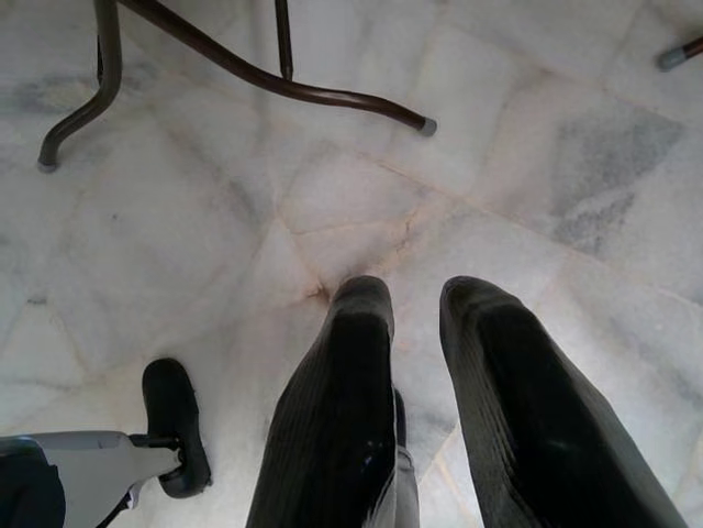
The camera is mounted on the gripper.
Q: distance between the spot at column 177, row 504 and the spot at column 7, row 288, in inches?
17.4 inches.
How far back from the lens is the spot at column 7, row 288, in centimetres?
72.0 centimetres.
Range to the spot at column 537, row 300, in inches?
25.6 inches.
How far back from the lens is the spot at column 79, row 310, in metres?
0.702 metres.
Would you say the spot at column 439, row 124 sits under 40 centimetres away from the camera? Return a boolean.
False
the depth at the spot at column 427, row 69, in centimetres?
72.2 centimetres.
